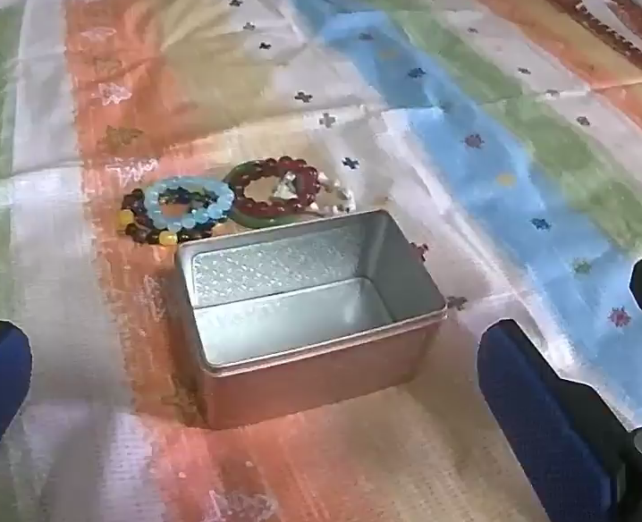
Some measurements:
What's the camera's distance to the spot at pixel x=4, y=80? Give it in m. Round it. Return JSON.
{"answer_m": 0.50}
What's the camera's distance to the spot at pixel x=268, y=249? Give it in m. Round it. Return JSON.
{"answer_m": 0.35}
What's the camera's distance to the spot at pixel x=56, y=279? Give it in m. Round it. Return JSON.
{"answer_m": 0.36}
What's the camera's distance to the spot at pixel x=460, y=96? Give it in m. Round it. Return JSON.
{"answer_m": 0.58}
What's the camera's distance to the spot at pixel x=553, y=99? Give it in m. Round it. Return JSON.
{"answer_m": 0.62}
